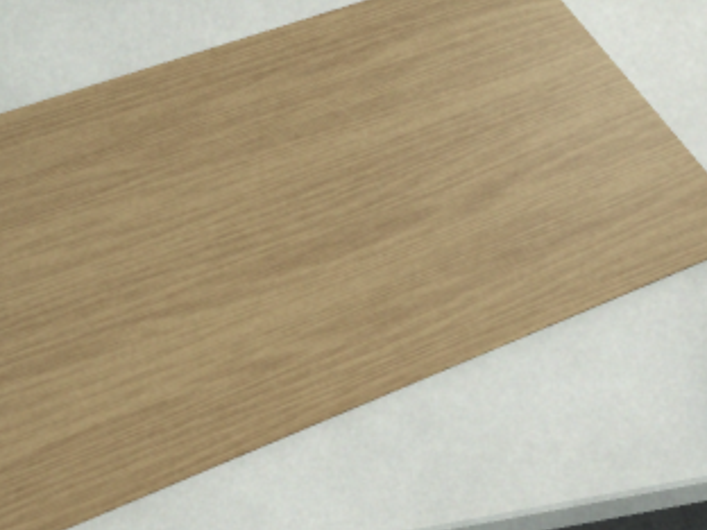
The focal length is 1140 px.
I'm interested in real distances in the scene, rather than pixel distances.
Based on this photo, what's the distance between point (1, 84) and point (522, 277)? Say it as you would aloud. two hundred seventy-nine millimetres
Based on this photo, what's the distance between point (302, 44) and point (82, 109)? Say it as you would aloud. one hundred twenty-one millimetres
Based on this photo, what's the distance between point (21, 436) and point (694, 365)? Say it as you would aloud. two hundred eighty-nine millimetres
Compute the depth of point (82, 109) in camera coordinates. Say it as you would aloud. five hundred sixty-four millimetres
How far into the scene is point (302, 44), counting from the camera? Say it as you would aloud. five hundred ninety-nine millimetres
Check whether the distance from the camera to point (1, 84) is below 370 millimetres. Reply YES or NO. NO
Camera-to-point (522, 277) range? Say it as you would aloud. five hundred twenty-nine millimetres
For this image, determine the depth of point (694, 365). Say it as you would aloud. five hundred fourteen millimetres
